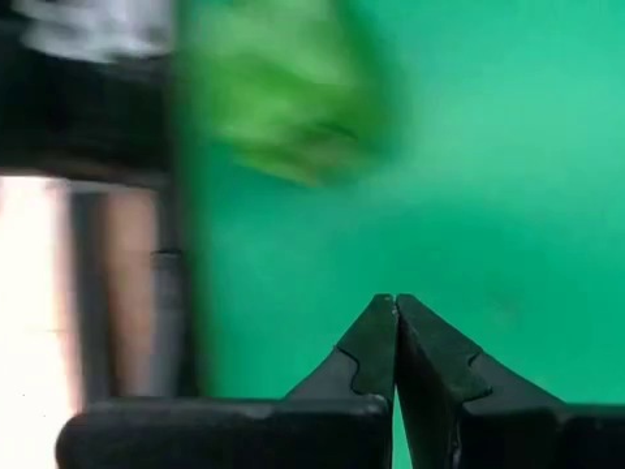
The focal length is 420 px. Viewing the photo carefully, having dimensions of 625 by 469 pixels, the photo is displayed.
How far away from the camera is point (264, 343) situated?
0.238m

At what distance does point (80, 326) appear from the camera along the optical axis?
242 millimetres

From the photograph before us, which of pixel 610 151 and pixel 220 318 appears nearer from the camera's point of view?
pixel 610 151

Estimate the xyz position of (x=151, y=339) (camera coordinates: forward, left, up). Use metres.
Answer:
(0.233, 0.087, -0.057)

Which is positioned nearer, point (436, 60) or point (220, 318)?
point (436, 60)

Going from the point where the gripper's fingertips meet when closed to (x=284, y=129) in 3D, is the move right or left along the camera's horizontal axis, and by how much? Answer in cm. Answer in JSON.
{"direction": "left", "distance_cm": 3.1}

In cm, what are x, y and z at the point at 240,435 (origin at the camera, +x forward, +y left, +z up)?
(3.6, 0.6, -1.7)

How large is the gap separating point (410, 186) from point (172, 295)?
14.0 centimetres

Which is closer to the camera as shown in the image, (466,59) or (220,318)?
(466,59)

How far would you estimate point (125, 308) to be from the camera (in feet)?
0.774

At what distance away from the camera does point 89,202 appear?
23.6 cm

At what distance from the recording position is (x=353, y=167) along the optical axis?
0.718 feet

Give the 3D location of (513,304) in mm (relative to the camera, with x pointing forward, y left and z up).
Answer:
(205, -102, -35)

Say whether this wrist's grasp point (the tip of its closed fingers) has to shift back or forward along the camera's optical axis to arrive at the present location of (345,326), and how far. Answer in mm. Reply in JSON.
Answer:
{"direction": "forward", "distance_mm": 118}

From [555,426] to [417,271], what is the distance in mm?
185

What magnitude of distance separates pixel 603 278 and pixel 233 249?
0.191m

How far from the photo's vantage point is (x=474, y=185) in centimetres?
20.6

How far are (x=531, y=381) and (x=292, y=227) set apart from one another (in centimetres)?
14.7

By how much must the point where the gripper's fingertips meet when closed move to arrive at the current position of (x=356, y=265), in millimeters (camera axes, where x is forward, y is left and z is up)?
(115, -6, 4)

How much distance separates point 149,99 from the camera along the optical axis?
8.94 inches

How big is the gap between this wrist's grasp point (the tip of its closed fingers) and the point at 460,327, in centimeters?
12.2

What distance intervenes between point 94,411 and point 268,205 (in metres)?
0.198

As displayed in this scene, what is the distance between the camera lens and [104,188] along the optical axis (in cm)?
22.7

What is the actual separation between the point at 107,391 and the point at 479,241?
21.8 centimetres

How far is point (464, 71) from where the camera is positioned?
0.666 feet
